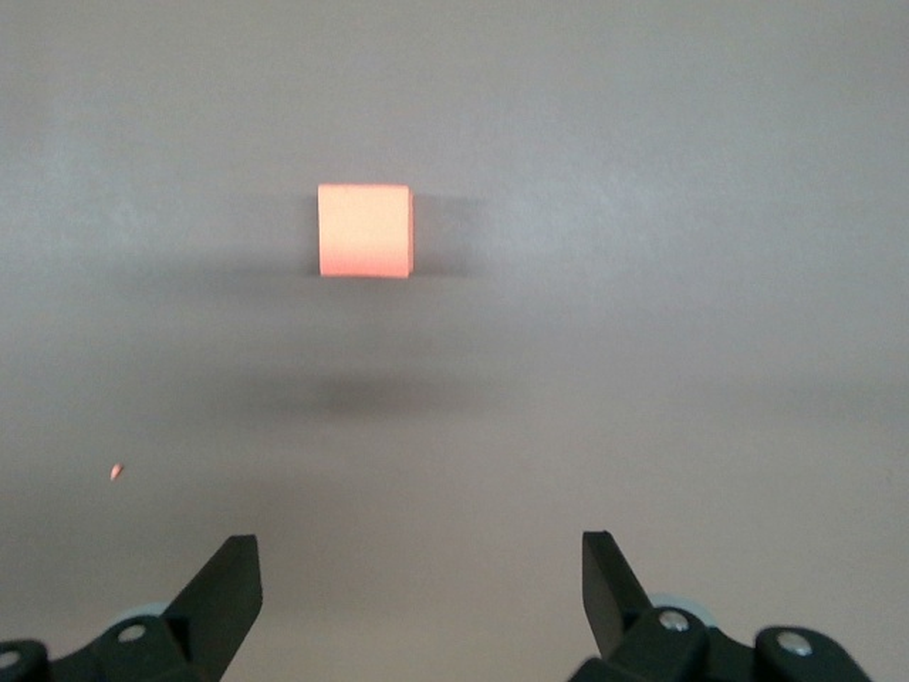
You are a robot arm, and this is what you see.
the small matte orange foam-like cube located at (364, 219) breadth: 6.1cm
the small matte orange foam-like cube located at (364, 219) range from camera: 36.3cm
